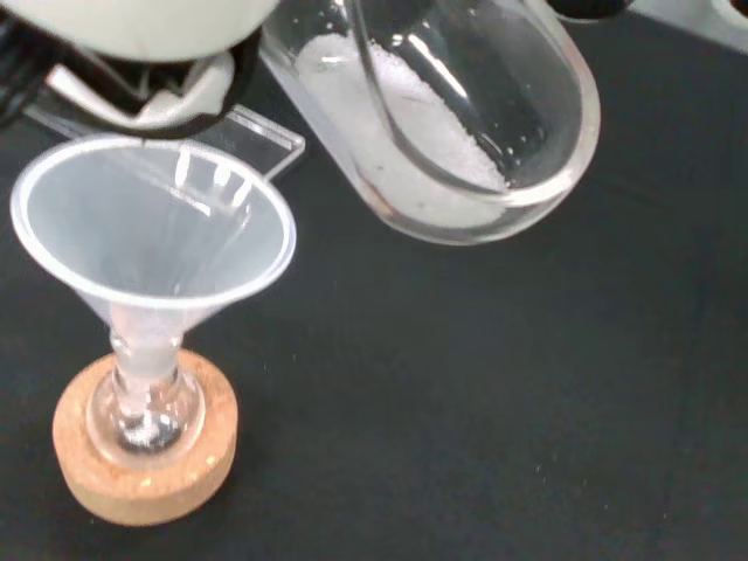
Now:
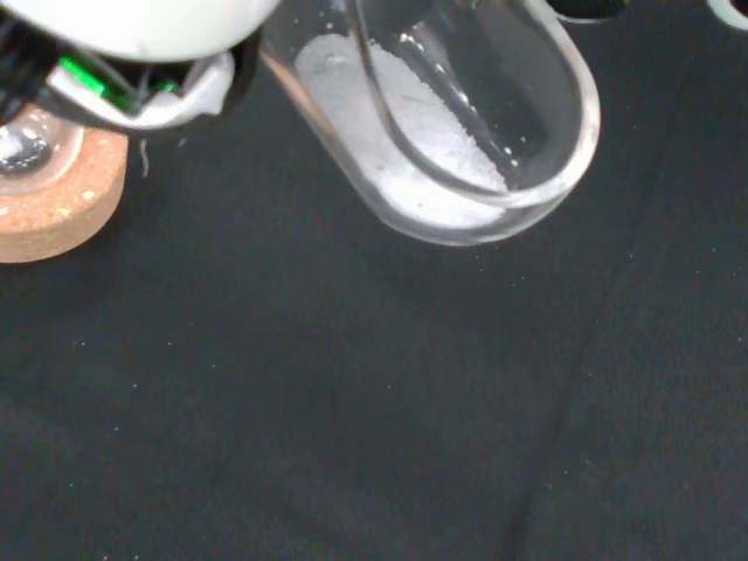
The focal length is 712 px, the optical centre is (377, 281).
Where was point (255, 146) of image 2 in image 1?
[335, 406]
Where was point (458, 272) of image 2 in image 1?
[522, 491]
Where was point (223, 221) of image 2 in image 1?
[314, 471]
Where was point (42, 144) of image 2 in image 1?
[176, 430]
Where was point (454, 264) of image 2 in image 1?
[516, 484]
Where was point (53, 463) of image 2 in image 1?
out of view
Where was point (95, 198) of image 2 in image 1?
[215, 465]
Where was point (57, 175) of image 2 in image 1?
[187, 452]
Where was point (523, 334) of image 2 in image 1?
[592, 544]
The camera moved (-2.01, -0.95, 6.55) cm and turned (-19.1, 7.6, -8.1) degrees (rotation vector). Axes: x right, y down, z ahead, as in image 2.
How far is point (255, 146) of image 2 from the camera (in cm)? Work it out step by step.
Match in image 1: (335, 406)
Lens distortion: small
Without the rotation = (335, 406) rotated by (19.1, -7.6, 8.1) degrees = (238, 153)
Shift in x = 238 - 255 = -17 px
Pixels from centre = 238 - 377 = -139 px
Depth = (focal length * move right - pixels from centre * move ahead) / shift = (712 * (-2.01) - (-139) * 6.55) / (-17) = (-1431.12 - (-910.45)) / (-17) = -520.67 / (-17) = 30.6 cm
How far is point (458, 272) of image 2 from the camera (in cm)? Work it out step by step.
Match in image 1: (522, 491)
Lens distortion: small
Without the rotation = (522, 491) rotated by (19.1, -7.6, 8.1) degrees = (408, 258)
Shift in x = 408 - 458 = -50 px
Pixels from centre = 408 - 377 = 31 px
Depth = (focal length * move right - pixels from centre * move ahead) / shift = (712 * (-2.01) - 31 * 6.55) / (-50) = (-1431.12 - 203.05) / (-50) = -1634.17 / (-50) = 32.7 cm
